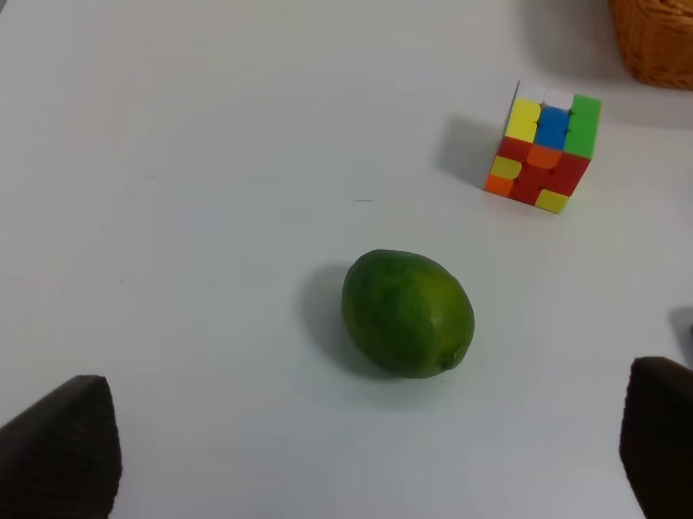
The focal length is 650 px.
Prompt: Quick one: point [358, 471] nearer the lens than point [335, 283]?
Response: Yes

Prompt: depth check: the lemon at [408, 313] vs point [224, 182], which is farther
Response: Point [224, 182]

Prompt: Is point [646, 414] in excess of 2 inches from the lens?
Response: Yes

Prompt: depth check: point [355, 276] vs point [374, 174], which is farther
Response: Point [374, 174]

Prompt: Next, the distance between point [646, 414] and the lemon at [408, 313]. No need to be exact.
Response: Approx. 6 inches

Prompt: What's the depth of point [546, 474] in this frame? No need to be exact.
Response: Approx. 11 inches

Prompt: How much is the distance from point [546, 474] to point [358, 471]? No need to be exact.
Response: Approx. 3 inches

